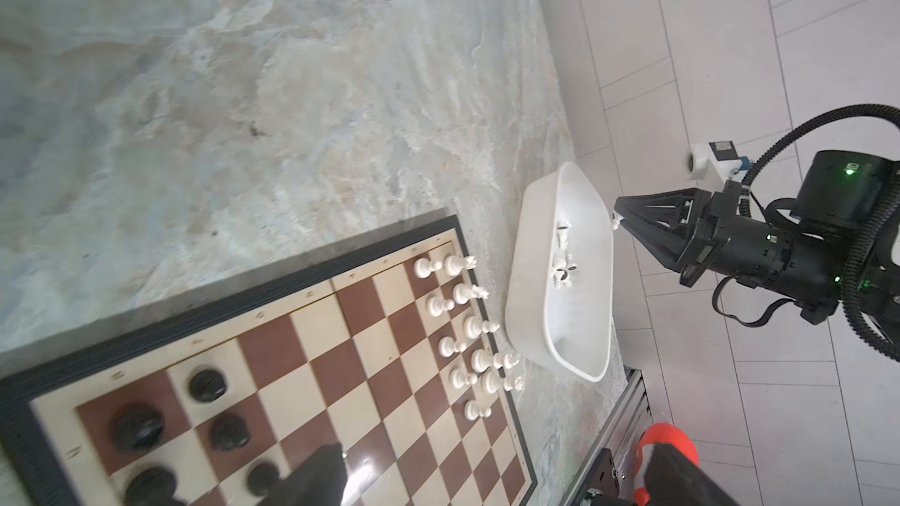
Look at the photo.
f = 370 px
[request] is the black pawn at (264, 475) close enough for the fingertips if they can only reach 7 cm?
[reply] no
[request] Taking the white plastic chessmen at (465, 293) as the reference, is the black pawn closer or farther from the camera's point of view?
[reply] closer
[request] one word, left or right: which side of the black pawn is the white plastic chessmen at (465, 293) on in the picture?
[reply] right
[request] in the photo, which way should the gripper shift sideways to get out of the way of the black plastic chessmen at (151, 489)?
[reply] right
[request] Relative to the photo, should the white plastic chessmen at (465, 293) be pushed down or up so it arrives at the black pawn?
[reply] down
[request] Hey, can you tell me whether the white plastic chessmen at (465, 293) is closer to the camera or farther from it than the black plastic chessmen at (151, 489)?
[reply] farther
